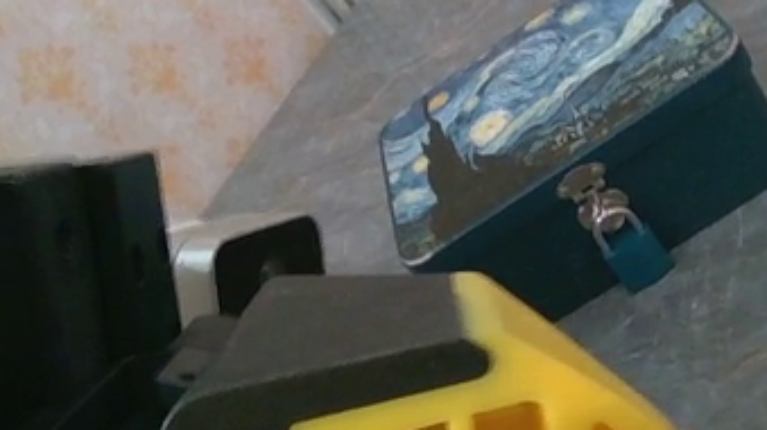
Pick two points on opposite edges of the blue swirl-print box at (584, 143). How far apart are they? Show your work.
Real size ≈ 16.8 cm
Endpoints: (404, 261), (739, 43)
Size in the image = sqrt((739 - 404)^2 + (261 - 43)^2) = 400 px
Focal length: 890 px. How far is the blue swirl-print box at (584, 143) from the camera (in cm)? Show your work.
Depth = focal length * real size / size in the image = 890 * 16.8 / 400 = 37.4 cm
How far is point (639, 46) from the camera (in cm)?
39.6
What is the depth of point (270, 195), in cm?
69.1
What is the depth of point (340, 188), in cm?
63.3
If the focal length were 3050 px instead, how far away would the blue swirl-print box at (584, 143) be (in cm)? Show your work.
Depth = focal length * real size / size in the image = 3050 * 16.8 / 400 = 128.1 cm
